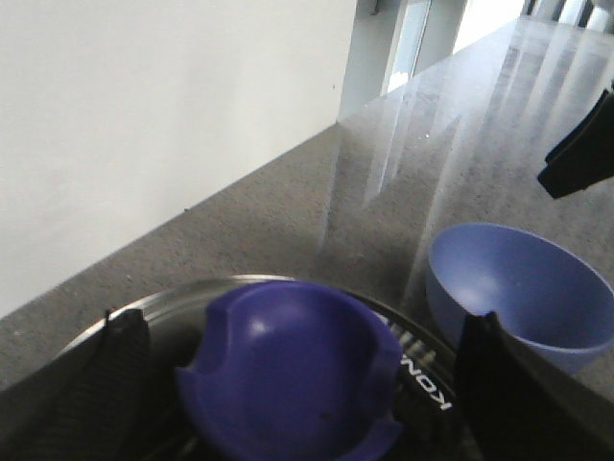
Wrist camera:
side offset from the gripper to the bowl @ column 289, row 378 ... 5 mm to the left
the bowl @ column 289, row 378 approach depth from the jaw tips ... 10 mm
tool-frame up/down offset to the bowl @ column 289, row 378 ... 18 mm down
